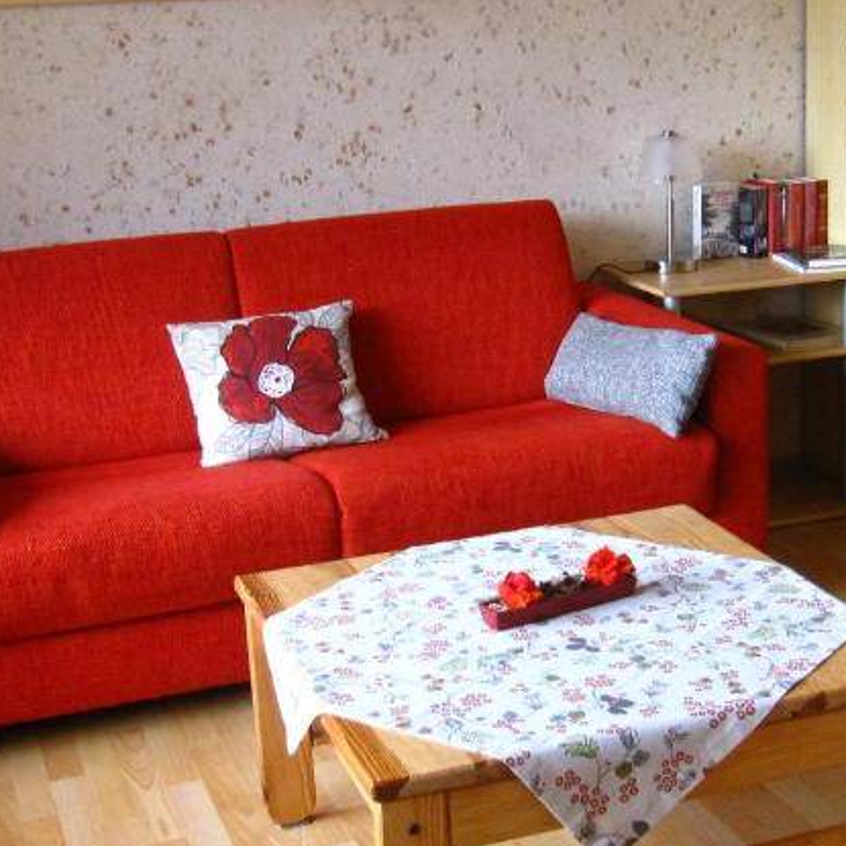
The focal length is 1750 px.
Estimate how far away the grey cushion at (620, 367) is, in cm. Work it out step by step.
Edges: (557, 346), (704, 391)
Actual size ≈ 33.2 cm
Apparent size = sqrt((704 - 557)^2 + (391 - 346)^2) = 154 px
Depth = focal length * actual size / apparent size = 1750 * 33.2 / 154 = 377.3 cm
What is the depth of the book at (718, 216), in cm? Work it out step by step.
Edges: (715, 181), (715, 259)
Actual size ≈ 19.7 cm
Apparent size = 259 - 181 = 78 px
Depth = focal length * actual size / apparent size = 1750 * 19.7 / 78 = 442.0 cm
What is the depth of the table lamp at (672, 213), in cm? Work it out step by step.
Edges: (670, 128), (670, 276)
Actual size ≈ 36.5 cm
Apparent size = 276 - 128 = 148 px
Depth = focal length * actual size / apparent size = 1750 * 36.5 / 148 = 431.6 cm
